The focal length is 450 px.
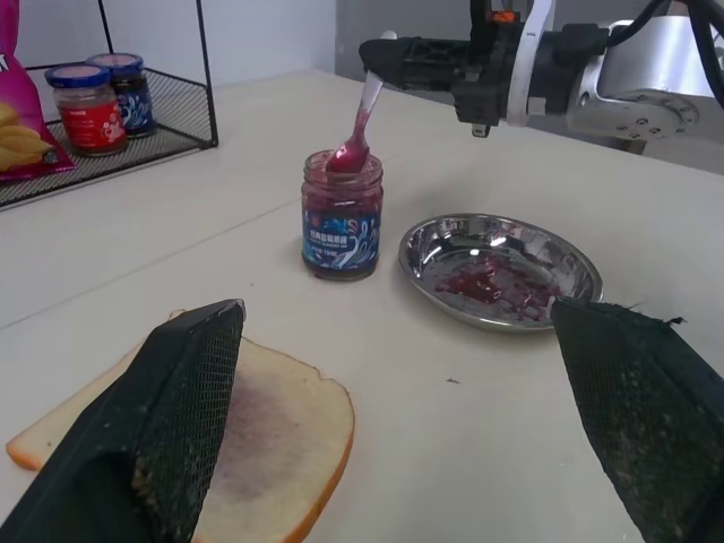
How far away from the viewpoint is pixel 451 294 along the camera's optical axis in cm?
31.6

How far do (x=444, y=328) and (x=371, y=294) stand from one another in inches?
2.22

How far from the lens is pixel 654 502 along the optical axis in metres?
0.067

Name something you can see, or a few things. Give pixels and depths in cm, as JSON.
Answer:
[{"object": "open jam jar", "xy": [342, 214], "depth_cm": 29.6}]

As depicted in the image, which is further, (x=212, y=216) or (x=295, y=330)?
(x=212, y=216)

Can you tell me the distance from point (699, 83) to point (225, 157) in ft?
1.390

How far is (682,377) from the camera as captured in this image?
0.063 meters

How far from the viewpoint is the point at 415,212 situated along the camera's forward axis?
416 mm

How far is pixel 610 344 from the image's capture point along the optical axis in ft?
0.255

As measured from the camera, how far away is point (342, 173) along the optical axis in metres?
0.290

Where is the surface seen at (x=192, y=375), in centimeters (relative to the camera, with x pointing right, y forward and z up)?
(-2.7, 7.0, -1.6)

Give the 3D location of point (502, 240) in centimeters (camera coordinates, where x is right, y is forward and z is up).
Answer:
(11.4, 36.0, 2.7)

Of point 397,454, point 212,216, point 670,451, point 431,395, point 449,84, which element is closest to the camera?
point 670,451

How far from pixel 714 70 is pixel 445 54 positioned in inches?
5.58

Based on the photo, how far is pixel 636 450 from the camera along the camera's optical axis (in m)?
0.071

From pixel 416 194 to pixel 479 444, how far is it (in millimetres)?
278

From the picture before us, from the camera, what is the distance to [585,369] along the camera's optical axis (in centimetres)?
8.6

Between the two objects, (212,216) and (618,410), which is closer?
(618,410)
